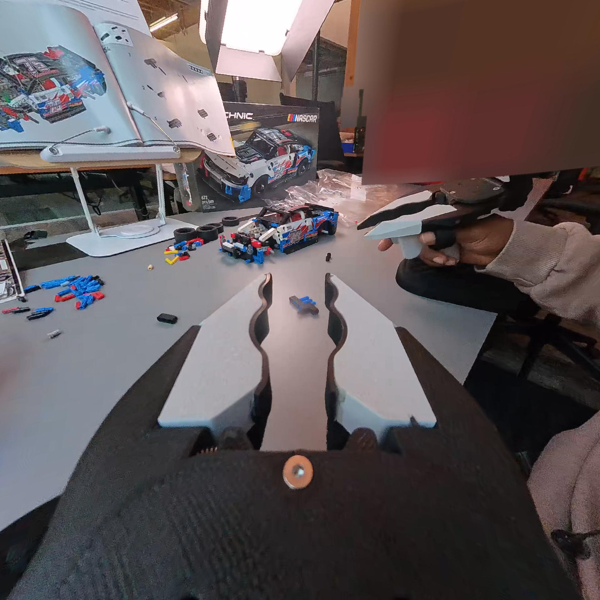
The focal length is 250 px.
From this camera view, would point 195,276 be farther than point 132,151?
No

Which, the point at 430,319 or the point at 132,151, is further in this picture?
the point at 132,151

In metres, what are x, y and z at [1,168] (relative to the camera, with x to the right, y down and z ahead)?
(-1.389, -0.612, 1.170)

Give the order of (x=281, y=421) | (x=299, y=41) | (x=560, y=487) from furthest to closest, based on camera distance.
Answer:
(x=299, y=41) > (x=560, y=487) > (x=281, y=421)

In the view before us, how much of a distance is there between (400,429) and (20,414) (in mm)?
289

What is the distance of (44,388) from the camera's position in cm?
22.1

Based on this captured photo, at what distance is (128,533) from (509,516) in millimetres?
69

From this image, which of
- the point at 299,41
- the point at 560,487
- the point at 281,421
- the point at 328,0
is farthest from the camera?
the point at 299,41

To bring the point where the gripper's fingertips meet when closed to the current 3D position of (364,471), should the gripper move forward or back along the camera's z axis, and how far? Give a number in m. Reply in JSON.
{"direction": "back", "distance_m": 0.102}

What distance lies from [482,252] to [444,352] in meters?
0.14

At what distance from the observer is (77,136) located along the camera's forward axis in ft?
1.33

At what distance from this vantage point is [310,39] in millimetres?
577

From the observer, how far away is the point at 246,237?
46.0cm

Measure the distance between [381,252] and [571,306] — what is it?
275 mm

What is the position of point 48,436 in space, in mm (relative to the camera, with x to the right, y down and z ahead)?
(-186, 100, 186)

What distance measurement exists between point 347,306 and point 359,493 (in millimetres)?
67

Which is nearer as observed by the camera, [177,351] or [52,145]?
[177,351]

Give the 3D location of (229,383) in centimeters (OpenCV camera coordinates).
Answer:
(-2.0, 2.4, 7.2)

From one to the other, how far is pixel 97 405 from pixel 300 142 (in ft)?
2.64

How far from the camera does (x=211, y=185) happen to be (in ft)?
2.32

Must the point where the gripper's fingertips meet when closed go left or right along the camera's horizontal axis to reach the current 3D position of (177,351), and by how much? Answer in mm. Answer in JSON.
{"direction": "left", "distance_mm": 40}

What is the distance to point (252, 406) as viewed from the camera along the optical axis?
2.74 inches

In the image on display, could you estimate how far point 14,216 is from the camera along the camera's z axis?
300.0 centimetres

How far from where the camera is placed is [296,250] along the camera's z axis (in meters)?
0.50

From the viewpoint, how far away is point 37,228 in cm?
271.3

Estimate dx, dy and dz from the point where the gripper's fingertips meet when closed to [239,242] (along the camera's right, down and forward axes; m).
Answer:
(-0.115, -0.093, 0.322)

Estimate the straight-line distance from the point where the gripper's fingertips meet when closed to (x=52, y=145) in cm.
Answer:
49.1
